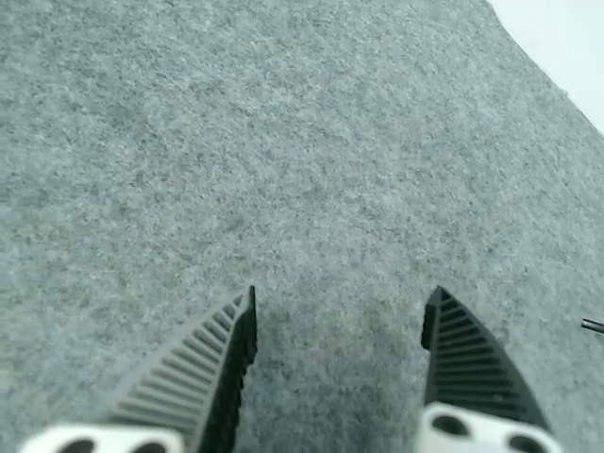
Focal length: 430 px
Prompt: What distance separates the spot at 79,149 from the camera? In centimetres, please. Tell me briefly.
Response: The distance from the camera to the spot at 79,149 is 17 centimetres.

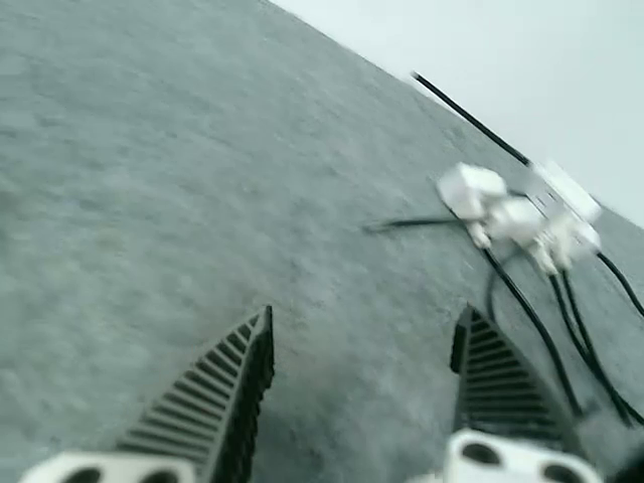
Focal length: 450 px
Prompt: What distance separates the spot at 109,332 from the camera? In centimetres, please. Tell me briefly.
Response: The distance from the camera to the spot at 109,332 is 18 centimetres.

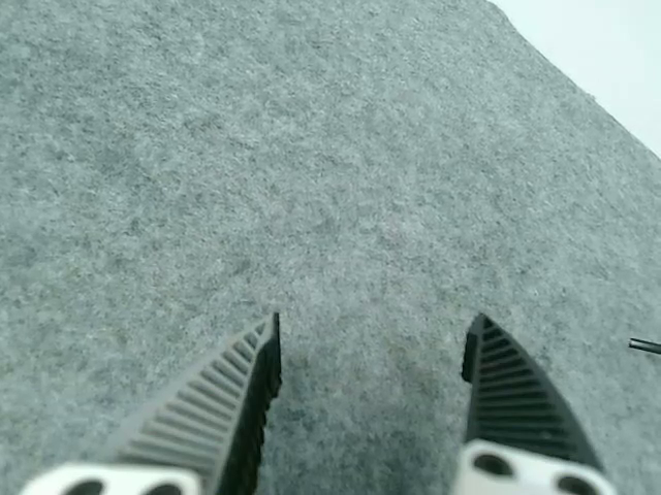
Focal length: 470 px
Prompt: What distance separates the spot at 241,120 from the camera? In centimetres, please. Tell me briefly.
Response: The distance from the camera to the spot at 241,120 is 23 centimetres.

